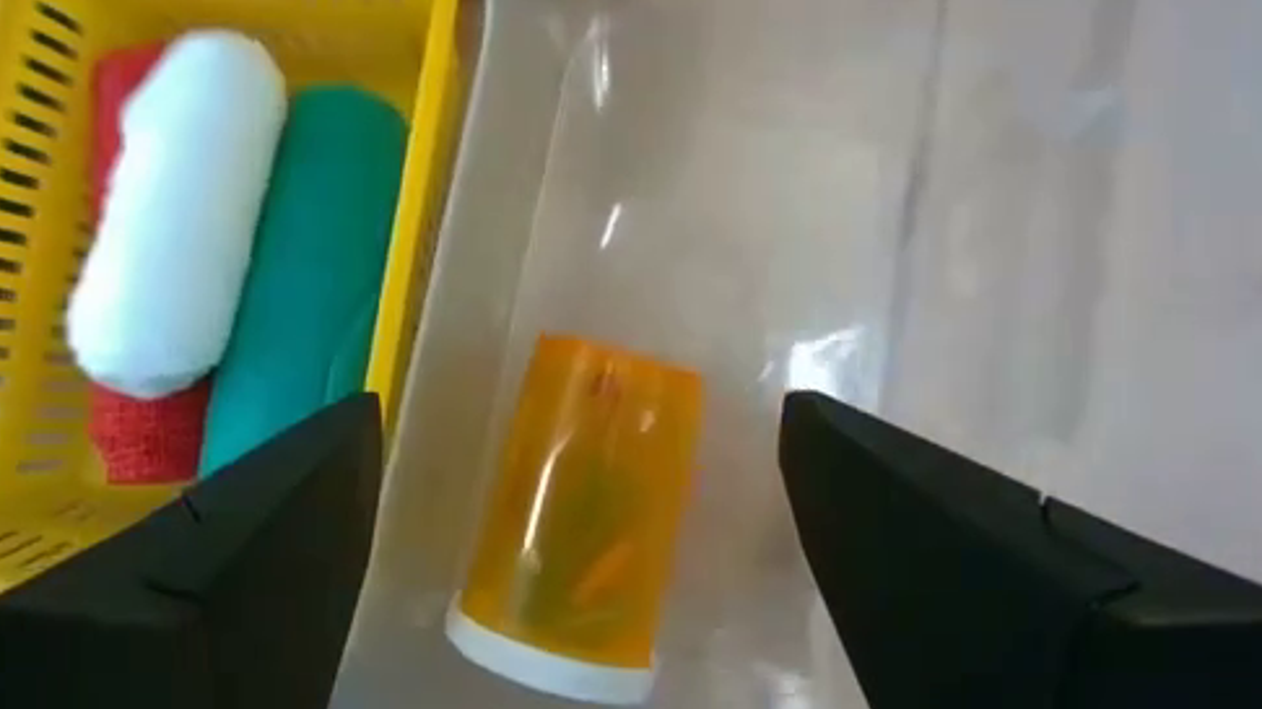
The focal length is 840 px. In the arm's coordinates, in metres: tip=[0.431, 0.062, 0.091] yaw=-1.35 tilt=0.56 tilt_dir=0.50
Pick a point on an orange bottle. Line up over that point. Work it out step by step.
Orange bottle: at (588, 502)
Spot straight below the gripper: (618, 424)
Gap right in the image ≈ -0.007 m
Gap up in the image ≈ -0.016 m
Image right, in the arm's axes = (cos(yaw), sin(yaw)) = (cos(-1.35), sin(-1.35)) = (0.219, -0.976)
Image up, in the arm's axes = (-sin(yaw), cos(yaw)) = (0.976, 0.219)
Move = gap right × image right + gap up × image up = -0.007 × (0.219, -0.976) + (-0.016) × (0.976, 0.219) = (-0.017, 0.003) m
Goal = tip + move = (0.431, 0.062) + (-0.017, 0.003) = (0.414, 0.065) m
Length of the move = √((-0.017)² + 0.003²) = 0.017 m
Lined up already (within 0.02 m)? 0.017 < 0.02, so yes
